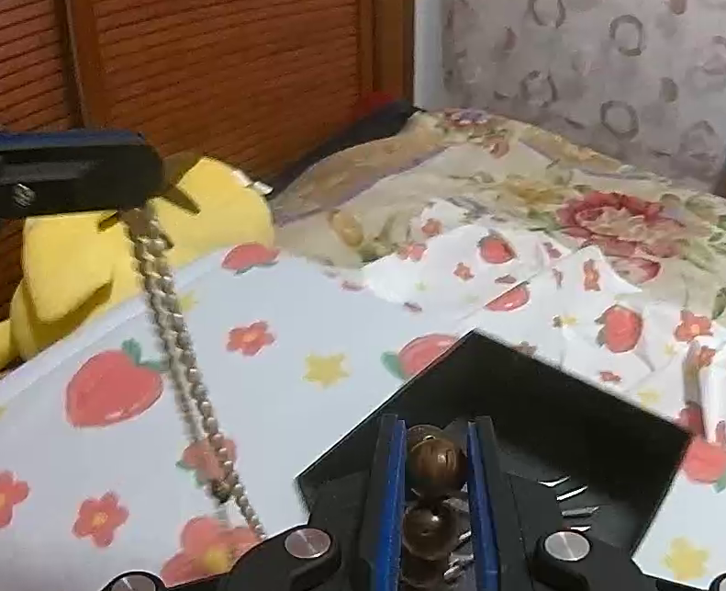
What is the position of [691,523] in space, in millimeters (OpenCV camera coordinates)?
(165, 118, 237)

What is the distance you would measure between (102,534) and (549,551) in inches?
10.72

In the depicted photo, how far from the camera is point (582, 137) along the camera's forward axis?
199.1cm

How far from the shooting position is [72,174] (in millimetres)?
122

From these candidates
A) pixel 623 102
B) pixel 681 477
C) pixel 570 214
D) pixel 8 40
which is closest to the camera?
pixel 681 477

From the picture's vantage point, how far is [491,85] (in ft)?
6.998

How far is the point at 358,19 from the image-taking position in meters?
1.221

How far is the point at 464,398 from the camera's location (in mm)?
305

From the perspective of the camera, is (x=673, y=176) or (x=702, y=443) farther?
(x=673, y=176)

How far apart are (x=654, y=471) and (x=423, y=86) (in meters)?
2.351

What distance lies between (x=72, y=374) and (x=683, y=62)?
6.493ft

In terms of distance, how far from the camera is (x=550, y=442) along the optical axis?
27.5 centimetres

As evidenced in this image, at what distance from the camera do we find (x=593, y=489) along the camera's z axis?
0.261 metres

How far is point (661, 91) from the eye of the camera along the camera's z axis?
170.3cm

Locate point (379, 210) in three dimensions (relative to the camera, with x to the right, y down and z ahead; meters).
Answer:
(0.029, -0.157, 1.035)

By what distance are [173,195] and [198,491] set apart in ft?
1.723

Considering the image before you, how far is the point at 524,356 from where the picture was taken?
0.892 feet

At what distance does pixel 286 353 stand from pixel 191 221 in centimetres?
40.5

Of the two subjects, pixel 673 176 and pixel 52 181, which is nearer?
pixel 52 181

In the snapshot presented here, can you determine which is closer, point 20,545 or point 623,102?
point 20,545

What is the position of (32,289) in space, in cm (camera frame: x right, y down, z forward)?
(-38.4, -0.7, 57.4)

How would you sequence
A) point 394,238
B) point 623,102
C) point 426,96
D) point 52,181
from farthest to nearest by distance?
point 426,96
point 623,102
point 394,238
point 52,181

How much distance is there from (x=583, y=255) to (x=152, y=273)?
2.680ft
